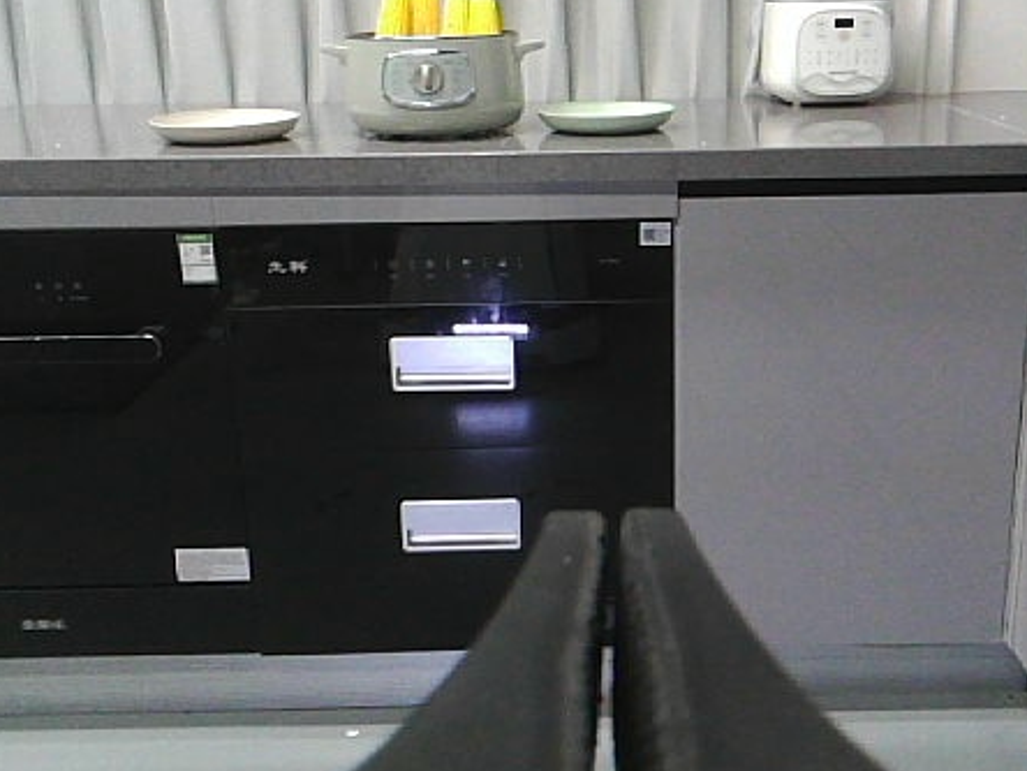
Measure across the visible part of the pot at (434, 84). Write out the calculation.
Real span ≈ 23.4 cm
Endpoints: (346, 86), (522, 83)
Span in the image = √((522 - 346)² + (86 - 83)²) = 176 px
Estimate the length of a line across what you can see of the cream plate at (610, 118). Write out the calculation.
Real span ≈ 17.2 cm
Endpoints: (542, 118), (667, 118)
Span in the image = 667 - 542 = 125 px
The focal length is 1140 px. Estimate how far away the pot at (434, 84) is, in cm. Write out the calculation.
Distance = focal length × real span / span in the image = 1140 × 23.4 / 176 = 151.6 cm
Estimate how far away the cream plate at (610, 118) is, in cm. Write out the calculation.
Distance = focal length × real span / span in the image = 1140 × 17.2 / 125 = 156.9 cm
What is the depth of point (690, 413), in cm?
153.4
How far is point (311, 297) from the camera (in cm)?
148.4
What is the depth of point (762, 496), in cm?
157.0
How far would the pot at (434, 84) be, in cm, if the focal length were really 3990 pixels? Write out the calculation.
Distance = focal length × real span / span in the image = 3990 × 23.4 / 176 = 530.5 cm
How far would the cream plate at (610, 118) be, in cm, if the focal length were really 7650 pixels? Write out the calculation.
Distance = focal length × real span / span in the image = 7650 × 17.2 / 125 = 1052.6 cm
